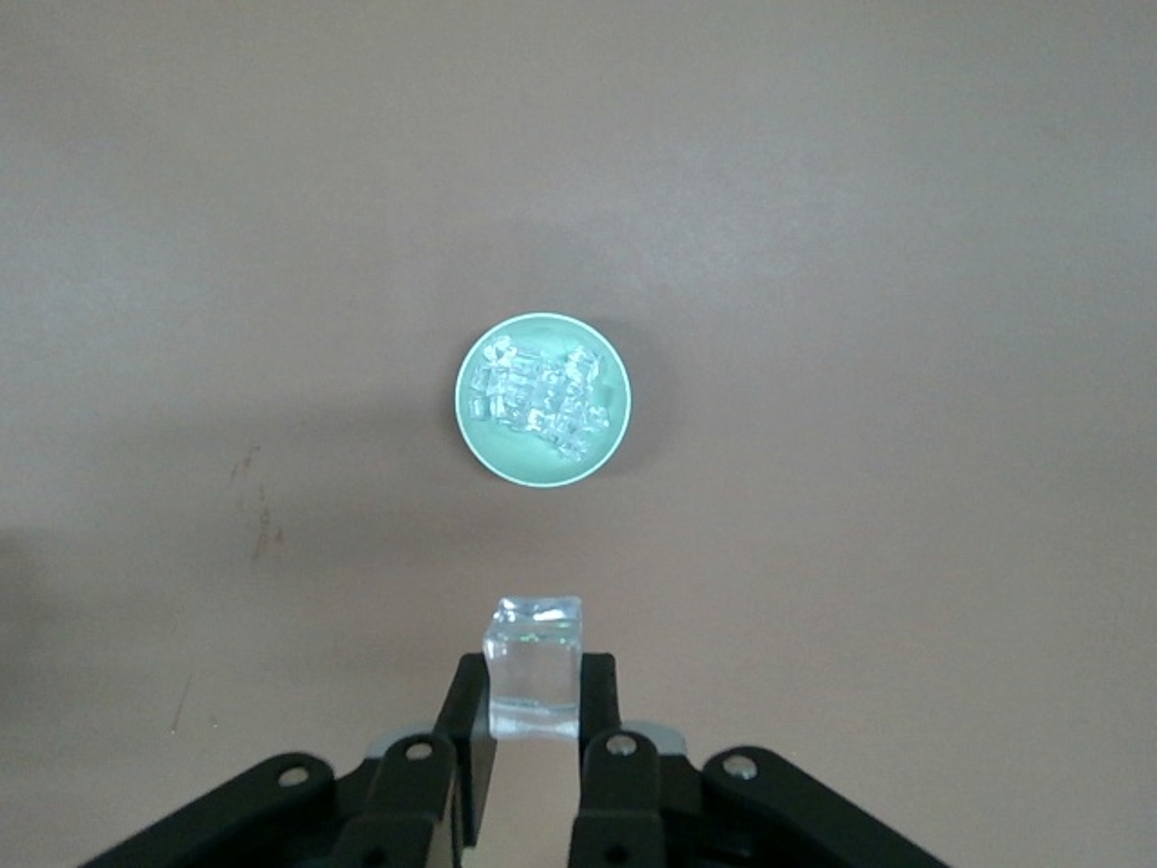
If the green bowl at (x=519, y=456) were used as a stand-in for the size of the ice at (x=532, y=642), would that overestimate or underestimate the size of the ice?
=> overestimate
Set down on a tray, which would leave more free space on it, the green bowl at (x=519, y=456) or the ice?
=> the ice
